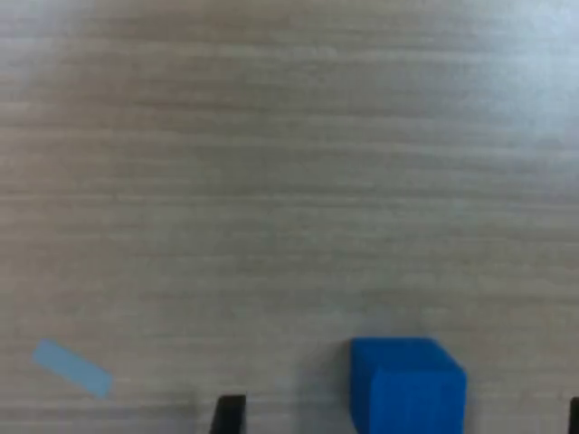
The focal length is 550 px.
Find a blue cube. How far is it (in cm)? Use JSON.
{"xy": [407, 383], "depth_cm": 14.4}
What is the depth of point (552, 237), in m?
0.169
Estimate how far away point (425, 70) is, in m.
0.158
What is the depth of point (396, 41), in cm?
15.6
